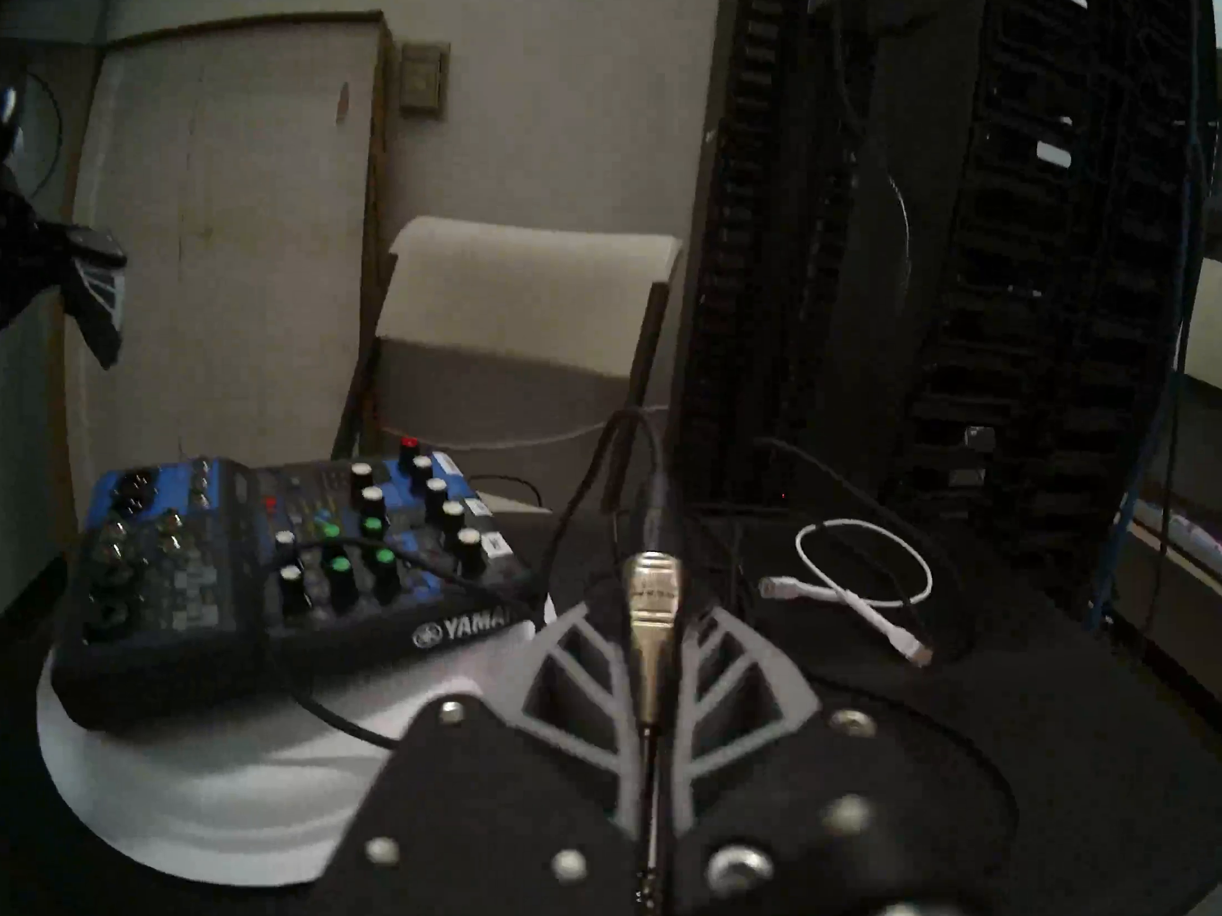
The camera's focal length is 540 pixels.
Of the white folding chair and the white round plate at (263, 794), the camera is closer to the white round plate.
